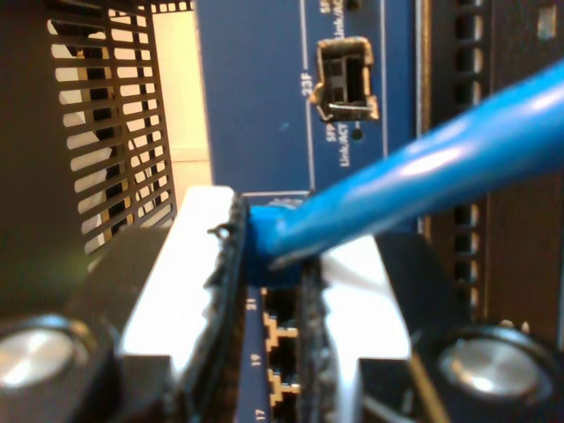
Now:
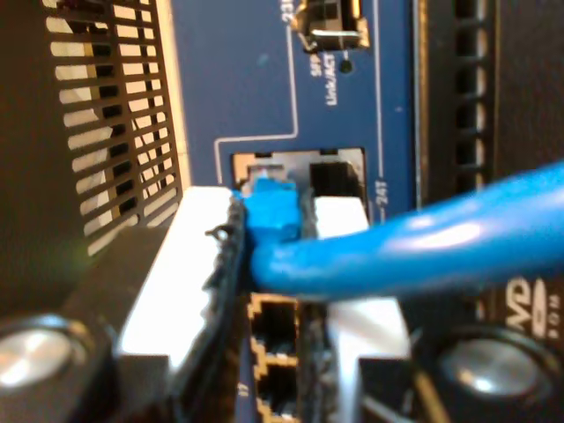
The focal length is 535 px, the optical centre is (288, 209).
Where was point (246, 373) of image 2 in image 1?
[263, 400]
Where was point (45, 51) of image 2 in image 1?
[51, 77]
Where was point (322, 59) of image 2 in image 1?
[337, 128]
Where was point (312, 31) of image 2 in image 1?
[328, 104]
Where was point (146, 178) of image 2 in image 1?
[143, 195]
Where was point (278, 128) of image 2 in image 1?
[296, 184]
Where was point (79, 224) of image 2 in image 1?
[81, 242]
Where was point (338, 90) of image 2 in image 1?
[351, 154]
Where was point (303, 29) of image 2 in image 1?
[320, 102]
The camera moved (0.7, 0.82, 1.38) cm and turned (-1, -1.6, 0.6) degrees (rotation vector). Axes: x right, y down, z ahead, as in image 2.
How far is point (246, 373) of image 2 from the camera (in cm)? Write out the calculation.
Match in image 1: (263, 400)
Lens distortion: small
With the camera's turn undone = (263, 400) rotated by (1, 1.6, -0.6) degrees = (280, 390)
Disparity in x = 280 - 246 = 34 px
Pixels from centre = 280 - 288 = -8 px
Depth = (focal length * move right - pixels from centre * move ahead) / disparity = (535 * 0.7 - (-8) * 1.38) / 34 = (374.5 - (-11.04)) / 34 = 385.54 / 34 = 11.3 cm
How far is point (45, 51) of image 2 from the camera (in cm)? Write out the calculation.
Match in image 1: (51, 77)
Lens distortion: small
With the camera's turn undone = (51, 77) rotated by (1, 1.6, -0.6) degrees = (66, 71)
Disparity in x = 66 - 45 = 21 px
Pixels from centre = 66 - 288 = -222 px
Depth = (focal length * move right - pixels from centre * move ahead) / disparity = (535 * 0.7 - (-222) * 1.38) / 21 = (374.5 - (-306.36)) / 21 = 680.86 / 21 = 32.4 cm
